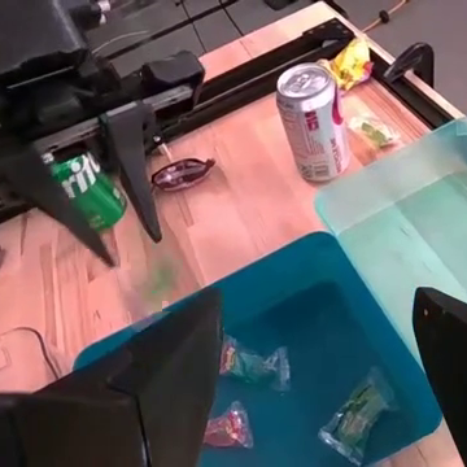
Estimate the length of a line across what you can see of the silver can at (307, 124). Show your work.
Actual size ≈ 5.9 cm
Endpoints: (284, 130), (340, 116)
Size in pixels = √((340 - 284)² + (130 - 116)²) = 58 px
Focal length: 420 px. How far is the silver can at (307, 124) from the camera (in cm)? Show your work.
Distance = focal length · actual size / size in pixels = 420 · 5.9 / 58 = 42.7 cm
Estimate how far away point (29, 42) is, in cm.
19.7
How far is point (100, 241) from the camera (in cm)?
24.5
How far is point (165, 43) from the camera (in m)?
2.569
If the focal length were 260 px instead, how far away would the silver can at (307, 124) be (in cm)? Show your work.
Distance = focal length · actual size / size in pixels = 260 · 5.9 / 58 = 26.4 cm
